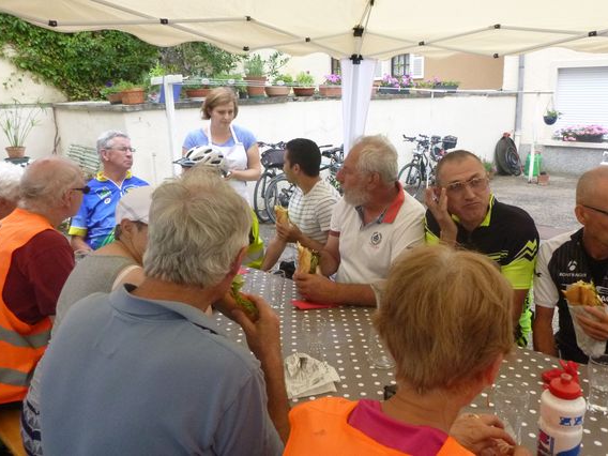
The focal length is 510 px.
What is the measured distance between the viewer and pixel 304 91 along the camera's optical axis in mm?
10110

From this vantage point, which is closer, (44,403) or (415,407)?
(415,407)

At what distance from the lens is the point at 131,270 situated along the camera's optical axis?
1.91 meters

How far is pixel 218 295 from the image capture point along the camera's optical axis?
5.01ft

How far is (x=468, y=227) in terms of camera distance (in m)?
2.88

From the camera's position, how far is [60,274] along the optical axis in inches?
95.2

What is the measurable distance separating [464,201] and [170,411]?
200 centimetres

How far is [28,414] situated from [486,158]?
14389mm

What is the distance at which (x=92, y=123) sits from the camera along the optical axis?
7.86m

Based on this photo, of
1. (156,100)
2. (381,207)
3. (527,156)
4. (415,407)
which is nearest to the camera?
(415,407)

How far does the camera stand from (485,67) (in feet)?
53.3

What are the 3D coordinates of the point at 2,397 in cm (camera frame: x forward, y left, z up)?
(250, 145, -82)

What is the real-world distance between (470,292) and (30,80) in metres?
9.54

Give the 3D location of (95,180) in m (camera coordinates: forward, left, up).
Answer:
(4.21, 1.69, 0.39)

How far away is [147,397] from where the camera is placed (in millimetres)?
1258

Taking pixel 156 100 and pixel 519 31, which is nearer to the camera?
pixel 519 31

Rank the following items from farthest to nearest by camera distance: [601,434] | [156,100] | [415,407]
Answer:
[156,100] → [601,434] → [415,407]

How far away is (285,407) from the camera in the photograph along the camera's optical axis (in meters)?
1.68

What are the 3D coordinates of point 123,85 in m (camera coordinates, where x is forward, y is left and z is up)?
(7.71, 2.69, 2.13)

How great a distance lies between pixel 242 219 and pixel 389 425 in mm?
684

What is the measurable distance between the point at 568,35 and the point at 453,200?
258 centimetres

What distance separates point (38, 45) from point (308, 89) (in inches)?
190
